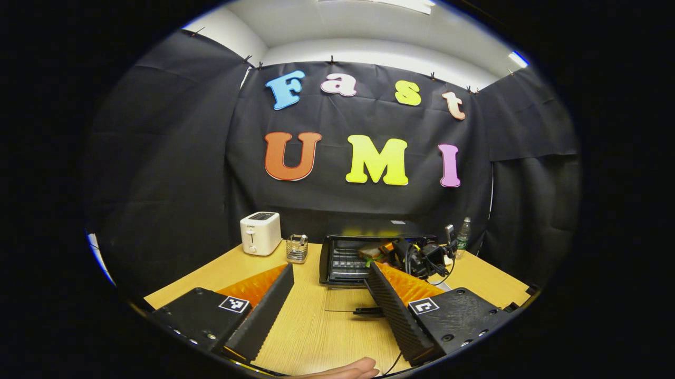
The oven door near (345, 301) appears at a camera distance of 34.2 cm.
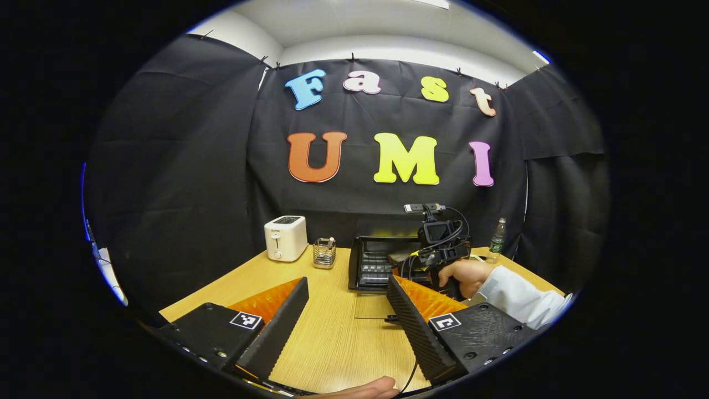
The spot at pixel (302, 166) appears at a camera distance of 82.2 cm.
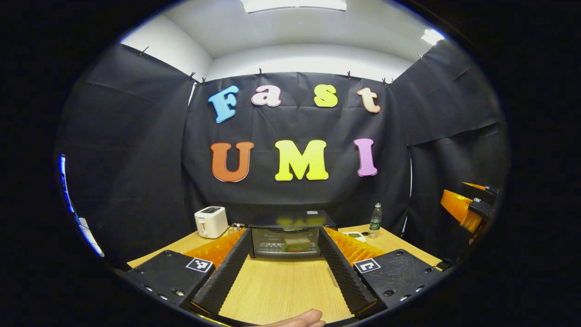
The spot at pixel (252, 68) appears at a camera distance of 109.1 cm.
